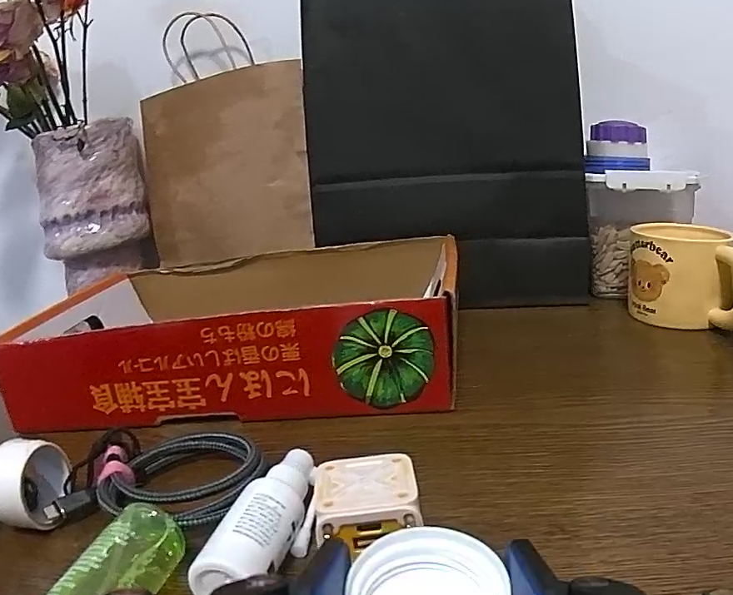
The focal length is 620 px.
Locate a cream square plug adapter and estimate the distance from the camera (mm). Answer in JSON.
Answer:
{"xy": [366, 498], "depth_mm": 221}

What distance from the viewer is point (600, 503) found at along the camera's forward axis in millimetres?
250

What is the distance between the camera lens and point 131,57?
71.7cm

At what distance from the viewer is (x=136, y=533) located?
221mm

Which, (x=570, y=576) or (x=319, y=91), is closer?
(x=570, y=576)

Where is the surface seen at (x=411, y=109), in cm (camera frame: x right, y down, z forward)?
(3.8, -17.8, 56.2)

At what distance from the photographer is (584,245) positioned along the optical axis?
55.1 centimetres

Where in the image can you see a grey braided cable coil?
(186,469)

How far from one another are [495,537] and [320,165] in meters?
0.43

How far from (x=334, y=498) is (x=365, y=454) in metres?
0.10

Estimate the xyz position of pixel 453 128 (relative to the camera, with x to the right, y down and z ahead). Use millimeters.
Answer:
(77, -159, 557)

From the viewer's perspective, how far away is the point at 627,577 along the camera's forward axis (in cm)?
19.9

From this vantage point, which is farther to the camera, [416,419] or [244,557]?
[416,419]

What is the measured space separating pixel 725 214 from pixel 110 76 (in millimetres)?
774

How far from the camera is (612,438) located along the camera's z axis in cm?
30.5

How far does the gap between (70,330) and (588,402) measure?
41.9cm

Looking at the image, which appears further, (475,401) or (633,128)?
(633,128)

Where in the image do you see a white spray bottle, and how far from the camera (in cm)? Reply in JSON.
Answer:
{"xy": [252, 532], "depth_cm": 21.7}

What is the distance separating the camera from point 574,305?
558 mm

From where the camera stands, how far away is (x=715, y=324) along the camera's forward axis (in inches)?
17.72

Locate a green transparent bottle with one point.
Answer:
[111, 569]
